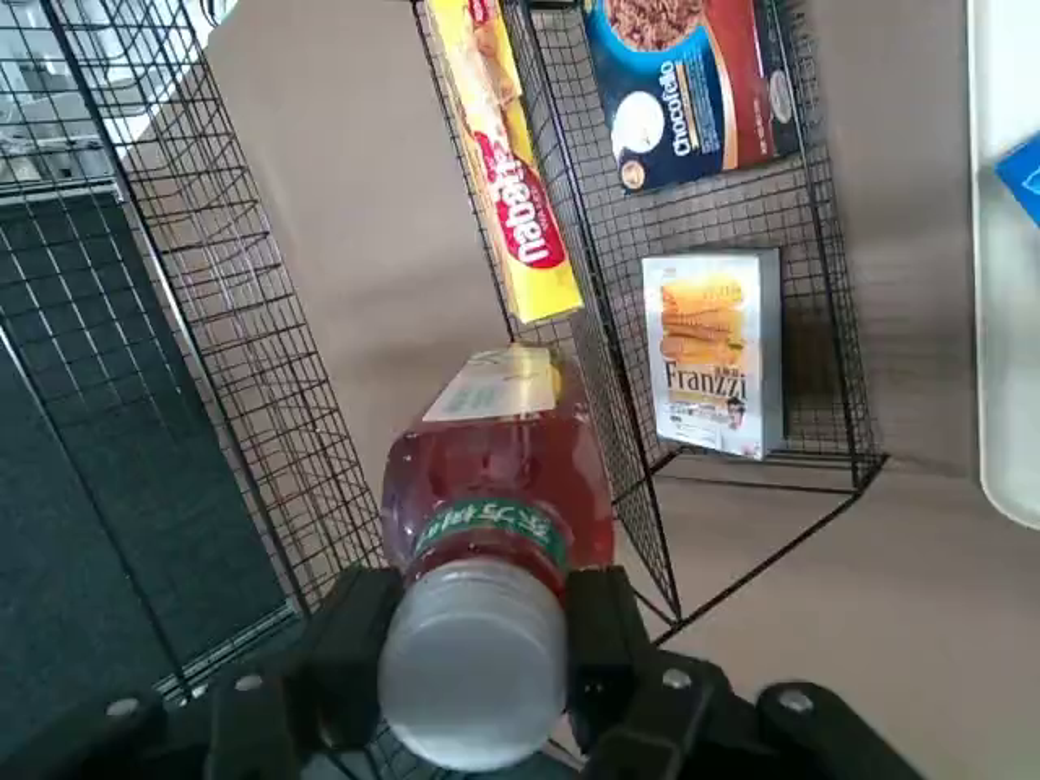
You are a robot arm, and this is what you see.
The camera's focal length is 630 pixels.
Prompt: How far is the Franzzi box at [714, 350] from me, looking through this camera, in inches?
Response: Roughly 19.0 inches.

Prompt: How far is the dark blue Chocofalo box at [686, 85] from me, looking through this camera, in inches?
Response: Roughly 16.1 inches.

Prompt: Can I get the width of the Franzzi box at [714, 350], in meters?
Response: Something like 0.103 meters.

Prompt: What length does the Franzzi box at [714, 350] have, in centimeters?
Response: Roughly 16.1 centimeters at its longest.

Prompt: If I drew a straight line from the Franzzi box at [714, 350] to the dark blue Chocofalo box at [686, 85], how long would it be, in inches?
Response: 7.4 inches or so.

